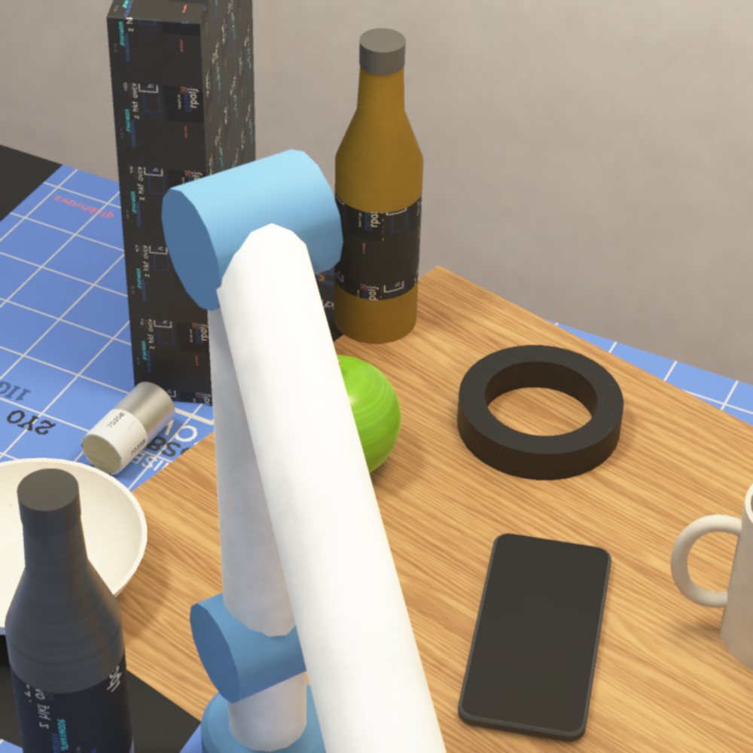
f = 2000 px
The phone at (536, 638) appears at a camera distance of 1.20 m.
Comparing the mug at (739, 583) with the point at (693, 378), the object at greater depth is the point at (693, 378).
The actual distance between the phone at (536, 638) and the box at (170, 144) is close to 0.37 m.
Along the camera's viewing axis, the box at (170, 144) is 1.23 m out.
